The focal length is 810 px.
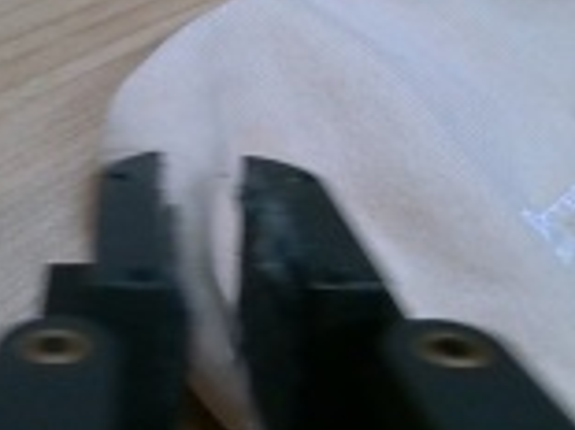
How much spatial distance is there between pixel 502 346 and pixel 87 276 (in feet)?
0.13

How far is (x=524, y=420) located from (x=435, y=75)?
8.8 centimetres

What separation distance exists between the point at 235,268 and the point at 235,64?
0.129 ft

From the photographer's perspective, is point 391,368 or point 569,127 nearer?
point 391,368

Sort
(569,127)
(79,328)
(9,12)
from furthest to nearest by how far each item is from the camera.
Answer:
(569,127)
(9,12)
(79,328)

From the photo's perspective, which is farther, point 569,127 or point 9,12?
point 569,127

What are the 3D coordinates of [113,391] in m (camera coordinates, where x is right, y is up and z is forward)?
(-0.015, -0.015, 0.065)

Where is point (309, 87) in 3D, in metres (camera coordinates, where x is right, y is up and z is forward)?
(0.003, 0.019, 0.125)

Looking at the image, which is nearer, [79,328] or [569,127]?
[79,328]

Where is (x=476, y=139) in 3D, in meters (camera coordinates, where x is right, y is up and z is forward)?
(0.029, 0.012, 0.136)

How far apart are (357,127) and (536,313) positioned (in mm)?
35

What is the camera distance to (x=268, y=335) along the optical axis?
0.285ft

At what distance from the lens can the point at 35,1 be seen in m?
0.13

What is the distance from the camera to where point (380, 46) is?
0.14 m

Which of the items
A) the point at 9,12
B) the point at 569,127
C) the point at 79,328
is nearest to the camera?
the point at 79,328

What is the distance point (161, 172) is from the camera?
0.323 feet

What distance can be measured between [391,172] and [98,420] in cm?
6.9

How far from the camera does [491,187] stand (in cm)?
12.4

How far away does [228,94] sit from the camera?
11.9cm

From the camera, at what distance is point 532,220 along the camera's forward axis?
5.01 inches

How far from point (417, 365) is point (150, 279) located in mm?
25

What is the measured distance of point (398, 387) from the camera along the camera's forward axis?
0.07 m

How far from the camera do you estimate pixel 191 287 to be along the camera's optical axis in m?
0.10
